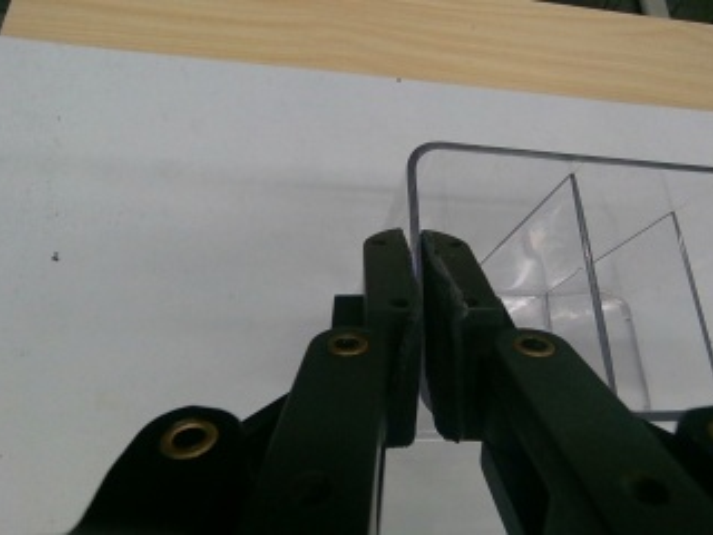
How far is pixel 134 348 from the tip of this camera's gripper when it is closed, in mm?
123

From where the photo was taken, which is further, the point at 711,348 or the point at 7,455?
the point at 711,348

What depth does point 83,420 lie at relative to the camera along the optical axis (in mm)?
173

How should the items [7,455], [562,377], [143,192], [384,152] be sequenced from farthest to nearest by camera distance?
[384,152] → [143,192] → [7,455] → [562,377]

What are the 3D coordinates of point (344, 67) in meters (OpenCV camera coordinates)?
(-0.007, -0.113, 0.274)

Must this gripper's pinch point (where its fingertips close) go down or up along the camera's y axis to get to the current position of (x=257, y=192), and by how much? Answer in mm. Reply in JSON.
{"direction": "up", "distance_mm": 40}

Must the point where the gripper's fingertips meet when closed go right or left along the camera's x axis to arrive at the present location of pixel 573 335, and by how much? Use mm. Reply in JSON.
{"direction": "right", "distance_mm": 82}

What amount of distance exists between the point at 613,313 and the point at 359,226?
4.82 inches

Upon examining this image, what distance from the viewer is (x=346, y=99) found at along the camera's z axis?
0.241 meters

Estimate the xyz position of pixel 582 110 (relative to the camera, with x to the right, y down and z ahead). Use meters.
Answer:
(0.123, -0.086, 0.257)

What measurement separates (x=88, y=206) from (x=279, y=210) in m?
0.078

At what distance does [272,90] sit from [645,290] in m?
0.202

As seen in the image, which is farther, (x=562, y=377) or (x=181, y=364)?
(x=181, y=364)

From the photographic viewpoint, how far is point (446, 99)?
248 mm

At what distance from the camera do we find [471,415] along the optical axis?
83mm

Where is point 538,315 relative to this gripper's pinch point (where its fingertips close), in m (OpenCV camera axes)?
(0.067, 0.014, 0.100)

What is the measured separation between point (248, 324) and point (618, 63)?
0.280 meters

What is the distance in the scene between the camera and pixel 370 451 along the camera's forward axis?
5.5cm

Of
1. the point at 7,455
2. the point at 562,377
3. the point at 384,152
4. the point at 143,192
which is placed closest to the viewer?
the point at 562,377

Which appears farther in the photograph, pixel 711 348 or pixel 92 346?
pixel 711 348

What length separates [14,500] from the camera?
162 millimetres

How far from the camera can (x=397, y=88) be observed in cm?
24.8

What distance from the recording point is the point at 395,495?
0.176m

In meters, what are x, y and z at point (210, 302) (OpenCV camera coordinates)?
(-0.058, 0.014, 0.195)

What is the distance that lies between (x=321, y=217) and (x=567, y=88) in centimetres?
18.2

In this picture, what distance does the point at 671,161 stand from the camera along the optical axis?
25.2 centimetres

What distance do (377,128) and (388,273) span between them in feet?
0.516
